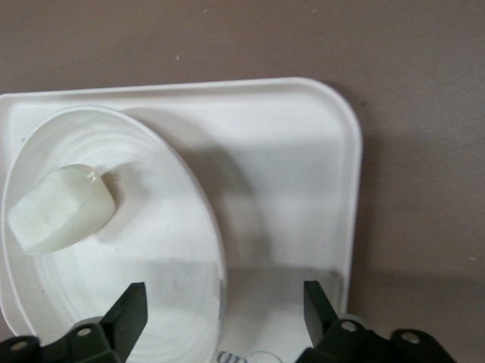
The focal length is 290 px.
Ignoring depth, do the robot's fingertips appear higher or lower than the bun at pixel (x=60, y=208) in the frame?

lower

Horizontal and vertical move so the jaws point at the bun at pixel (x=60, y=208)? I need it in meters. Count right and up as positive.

[-0.096, +0.044]

